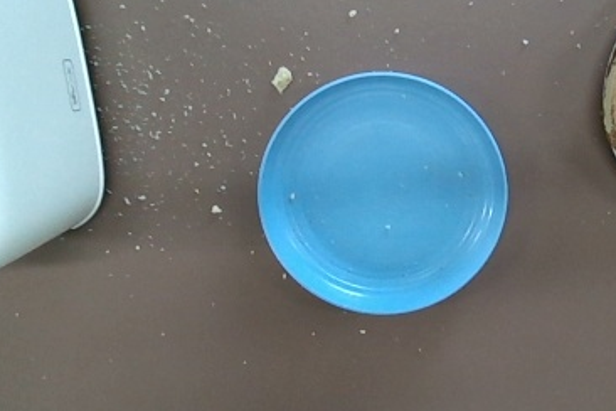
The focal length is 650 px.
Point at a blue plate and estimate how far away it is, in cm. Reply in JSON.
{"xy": [381, 172], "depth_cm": 53.1}
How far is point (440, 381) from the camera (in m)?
0.585
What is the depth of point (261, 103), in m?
0.521
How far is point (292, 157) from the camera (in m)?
0.520
